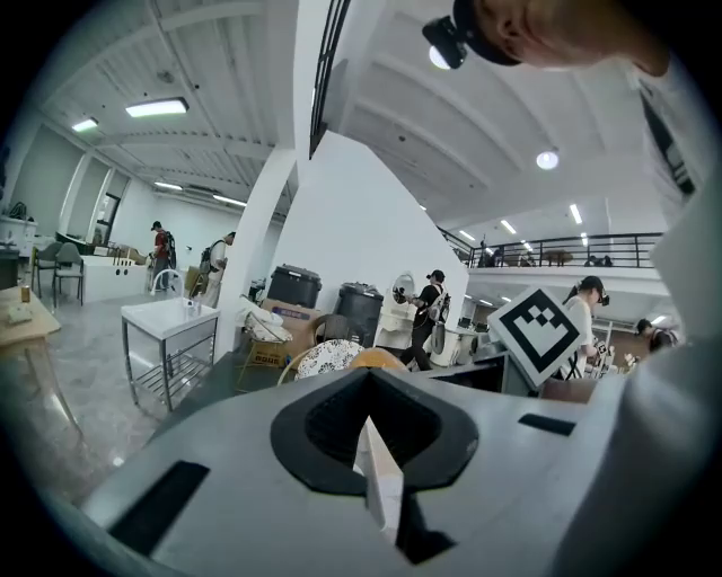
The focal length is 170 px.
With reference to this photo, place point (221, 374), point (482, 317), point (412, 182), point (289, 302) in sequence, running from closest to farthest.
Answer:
point (221, 374) → point (289, 302) → point (412, 182) → point (482, 317)

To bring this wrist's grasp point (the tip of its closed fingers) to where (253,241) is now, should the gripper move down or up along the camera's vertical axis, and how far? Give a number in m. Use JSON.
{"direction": "up", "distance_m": 0.488}

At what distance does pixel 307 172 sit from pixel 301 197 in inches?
17.75

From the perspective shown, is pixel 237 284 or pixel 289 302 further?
pixel 289 302

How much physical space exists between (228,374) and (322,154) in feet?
10.659

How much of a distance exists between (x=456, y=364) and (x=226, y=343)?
395.0 centimetres

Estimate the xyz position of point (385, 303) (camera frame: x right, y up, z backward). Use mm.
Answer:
(381, -295, -2853)

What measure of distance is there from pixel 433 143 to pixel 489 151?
168.5cm

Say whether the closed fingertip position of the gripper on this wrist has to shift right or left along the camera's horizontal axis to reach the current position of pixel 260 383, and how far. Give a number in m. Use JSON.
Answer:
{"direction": "left", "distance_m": 0.876}

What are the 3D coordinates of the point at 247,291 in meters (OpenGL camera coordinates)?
(-1.210, -0.053, -1.597)

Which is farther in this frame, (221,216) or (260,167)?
(221,216)

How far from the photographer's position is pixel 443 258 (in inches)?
128.85

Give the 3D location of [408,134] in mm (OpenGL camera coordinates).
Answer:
(1373, 4524, -3986)

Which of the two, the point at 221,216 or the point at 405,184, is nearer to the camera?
the point at 221,216

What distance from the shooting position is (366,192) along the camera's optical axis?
2.649 meters

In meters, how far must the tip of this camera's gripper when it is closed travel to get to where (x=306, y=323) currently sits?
1.659

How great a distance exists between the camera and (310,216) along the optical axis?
2.409 m

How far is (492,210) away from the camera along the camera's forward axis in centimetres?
524.7

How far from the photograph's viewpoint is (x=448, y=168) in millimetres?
4775

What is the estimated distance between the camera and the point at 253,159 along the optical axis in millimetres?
2082

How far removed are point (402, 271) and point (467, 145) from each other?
4.579 meters

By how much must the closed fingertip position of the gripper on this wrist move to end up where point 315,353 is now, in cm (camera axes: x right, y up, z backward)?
(-21.8, -24.5, -60.4)

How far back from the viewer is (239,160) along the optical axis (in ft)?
6.946

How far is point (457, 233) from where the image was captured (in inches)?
315.99

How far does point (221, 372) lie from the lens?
112.2 centimetres

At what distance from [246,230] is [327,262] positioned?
125.4cm

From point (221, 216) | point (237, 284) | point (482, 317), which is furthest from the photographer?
point (482, 317)
